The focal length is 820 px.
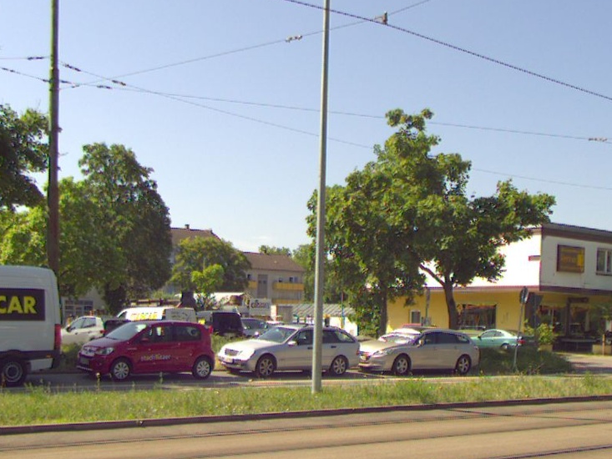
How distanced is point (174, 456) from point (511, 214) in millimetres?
26683

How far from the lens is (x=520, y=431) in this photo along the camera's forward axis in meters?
11.3

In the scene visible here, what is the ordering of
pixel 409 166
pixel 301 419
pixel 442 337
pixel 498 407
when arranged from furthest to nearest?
pixel 409 166 > pixel 442 337 > pixel 498 407 > pixel 301 419

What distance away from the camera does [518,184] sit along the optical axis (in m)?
33.3

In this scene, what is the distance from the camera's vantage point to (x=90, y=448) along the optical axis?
8586 millimetres

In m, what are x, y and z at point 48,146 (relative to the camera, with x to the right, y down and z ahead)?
(-6.96, -2.13, 22.04)

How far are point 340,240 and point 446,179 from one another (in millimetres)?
6436

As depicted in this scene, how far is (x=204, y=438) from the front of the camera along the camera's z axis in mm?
9641

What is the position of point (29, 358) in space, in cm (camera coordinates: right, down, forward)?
(-627, 278, 1801)

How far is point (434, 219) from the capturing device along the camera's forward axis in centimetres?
2895

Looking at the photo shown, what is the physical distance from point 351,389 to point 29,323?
805 cm

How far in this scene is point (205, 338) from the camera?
21.6 m

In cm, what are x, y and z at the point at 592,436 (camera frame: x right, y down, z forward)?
(386, 271, 1121)

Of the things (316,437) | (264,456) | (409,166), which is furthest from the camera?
(409,166)

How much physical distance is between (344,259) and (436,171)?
6.29 meters

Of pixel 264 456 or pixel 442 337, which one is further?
pixel 442 337

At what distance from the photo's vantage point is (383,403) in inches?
539

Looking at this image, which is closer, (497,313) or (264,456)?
(264,456)

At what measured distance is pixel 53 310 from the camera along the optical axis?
18.4 metres

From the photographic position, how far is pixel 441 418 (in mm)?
12326

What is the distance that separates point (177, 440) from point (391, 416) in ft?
13.7

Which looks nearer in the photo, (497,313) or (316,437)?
(316,437)

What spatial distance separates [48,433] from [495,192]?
90.4ft
